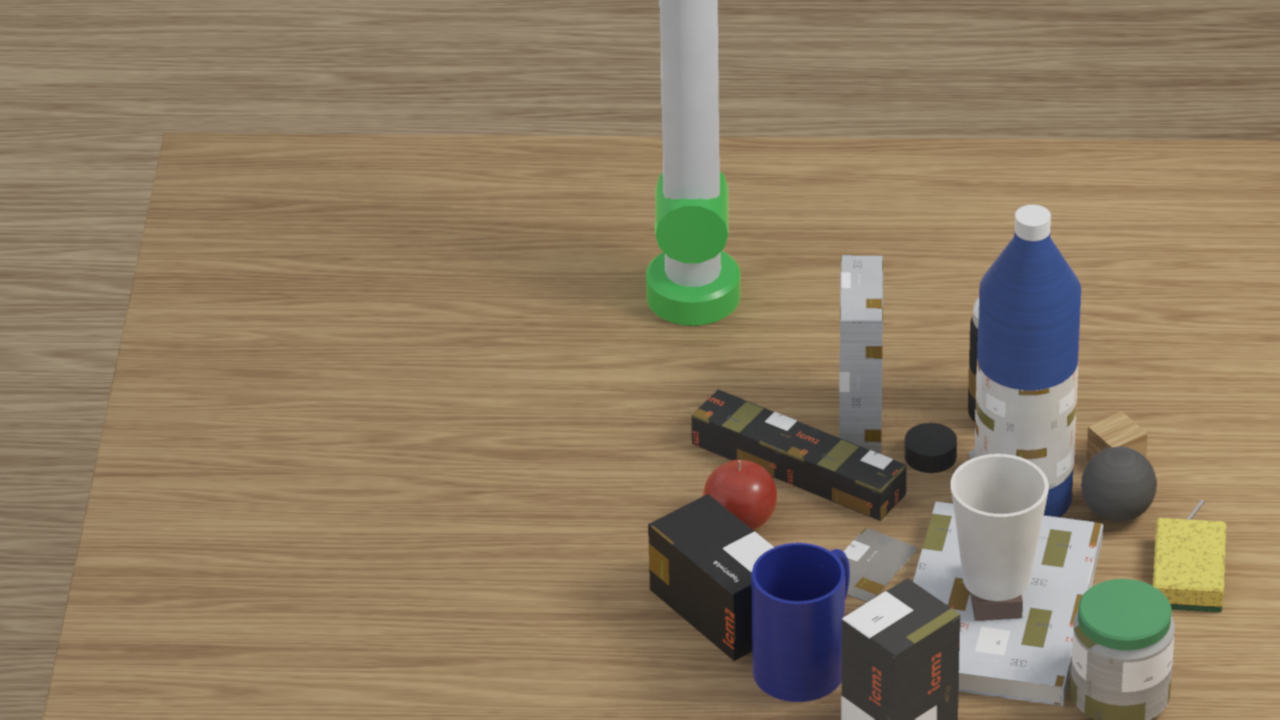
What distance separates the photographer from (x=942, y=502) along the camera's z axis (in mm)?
4259

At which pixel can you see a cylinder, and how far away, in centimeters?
(930, 448), 428.7 centimeters

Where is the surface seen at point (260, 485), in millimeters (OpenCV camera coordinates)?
(-341, 113, 4298)

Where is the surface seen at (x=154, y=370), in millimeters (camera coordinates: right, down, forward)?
(-450, 10, 4432)

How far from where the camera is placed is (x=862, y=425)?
4.29 meters

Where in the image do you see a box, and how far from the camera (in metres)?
(800, 454), 4.259 metres

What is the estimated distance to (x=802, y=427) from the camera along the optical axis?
4.29 meters

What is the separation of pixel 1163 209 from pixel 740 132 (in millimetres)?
1448

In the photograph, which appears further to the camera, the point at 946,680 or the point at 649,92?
the point at 649,92

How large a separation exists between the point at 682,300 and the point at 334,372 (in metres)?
0.33

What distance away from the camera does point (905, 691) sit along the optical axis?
12.947ft

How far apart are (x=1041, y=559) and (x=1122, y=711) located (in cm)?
20.4

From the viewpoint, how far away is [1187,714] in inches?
158.82

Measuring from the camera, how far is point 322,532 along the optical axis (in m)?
4.25

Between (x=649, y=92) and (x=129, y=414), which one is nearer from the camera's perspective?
(x=129, y=414)

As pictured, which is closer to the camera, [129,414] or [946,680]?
[946,680]

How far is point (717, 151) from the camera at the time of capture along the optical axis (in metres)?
4.38

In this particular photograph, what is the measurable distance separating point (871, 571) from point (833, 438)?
0.15 m

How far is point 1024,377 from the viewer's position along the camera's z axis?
4.12 metres
